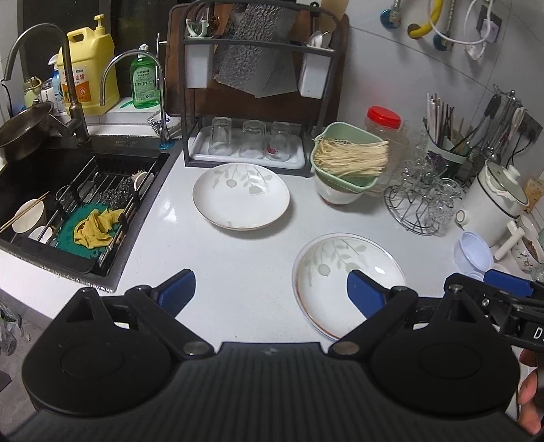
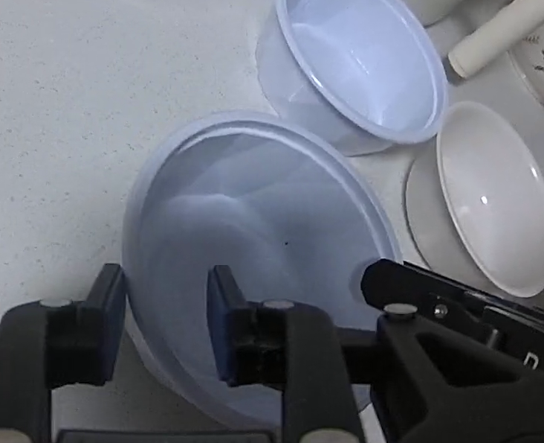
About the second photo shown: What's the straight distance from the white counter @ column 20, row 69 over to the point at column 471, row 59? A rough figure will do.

In the real scene, the white counter @ column 20, row 69 and the point at column 471, row 59 are separated by 30 centimeters, point to point.

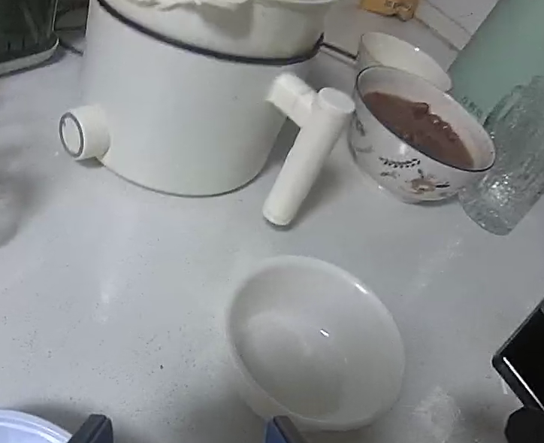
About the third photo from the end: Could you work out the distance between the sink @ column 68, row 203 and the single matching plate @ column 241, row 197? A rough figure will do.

The Euclidean distance from the sink @ column 68, row 203 to the single matching plate @ column 241, row 197 measures 46 centimeters.

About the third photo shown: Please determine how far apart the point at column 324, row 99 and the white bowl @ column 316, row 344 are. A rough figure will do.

The actual distance between the point at column 324, row 99 and the white bowl @ column 316, row 344 is close to 16 centimeters.

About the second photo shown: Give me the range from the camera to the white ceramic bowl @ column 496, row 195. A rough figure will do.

Relative to the camera, the white ceramic bowl @ column 496, row 195 sits at a depth of 36 centimeters.

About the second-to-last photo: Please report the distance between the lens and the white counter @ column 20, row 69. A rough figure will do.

Along the camera's viewing axis, the white counter @ column 20, row 69 is 22 centimeters out.

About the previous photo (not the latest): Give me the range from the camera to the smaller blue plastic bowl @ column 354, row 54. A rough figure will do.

The camera depth at the smaller blue plastic bowl @ column 354, row 54 is 35 centimeters.

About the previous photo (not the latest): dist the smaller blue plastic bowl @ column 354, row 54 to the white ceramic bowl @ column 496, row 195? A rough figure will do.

Measured point to point, the smaller blue plastic bowl @ column 354, row 54 and the white ceramic bowl @ column 496, row 195 are 13 centimeters apart.

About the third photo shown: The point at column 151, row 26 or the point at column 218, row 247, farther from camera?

Checking the point at column 151, row 26 against the point at column 218, row 247, the farther from the camera turns out to be the point at column 218, row 247.

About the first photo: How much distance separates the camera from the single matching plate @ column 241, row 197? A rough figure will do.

The single matching plate @ column 241, row 197 has a depth from the camera of 52 centimeters.

